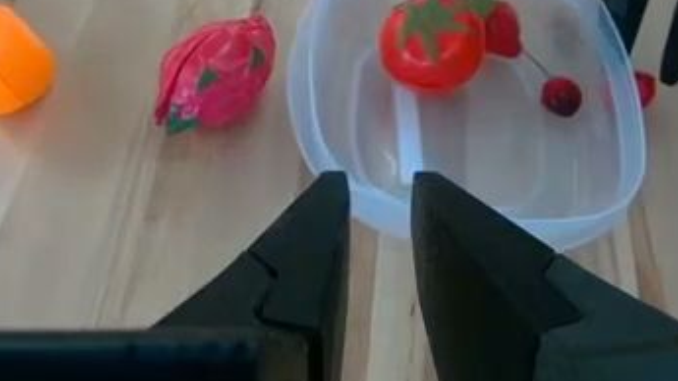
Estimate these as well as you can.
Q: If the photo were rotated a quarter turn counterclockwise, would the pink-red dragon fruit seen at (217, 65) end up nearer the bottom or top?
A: Bottom.
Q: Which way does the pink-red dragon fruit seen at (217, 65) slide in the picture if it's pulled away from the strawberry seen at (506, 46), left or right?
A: Left.
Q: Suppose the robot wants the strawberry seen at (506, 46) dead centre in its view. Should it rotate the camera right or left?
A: Right.
